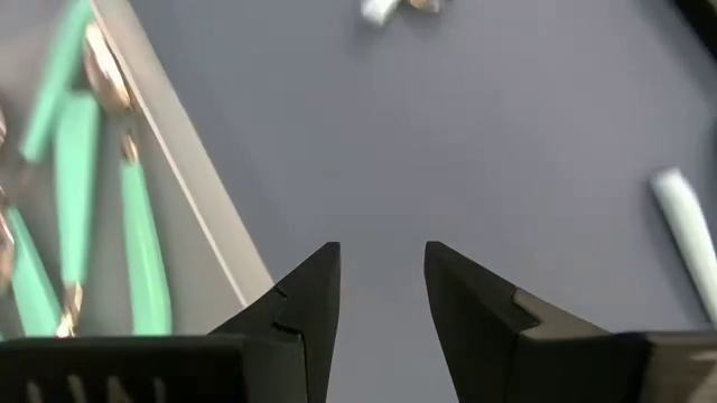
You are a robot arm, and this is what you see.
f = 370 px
fingertips to the white handle at column 683, row 213 = 0.191 meters
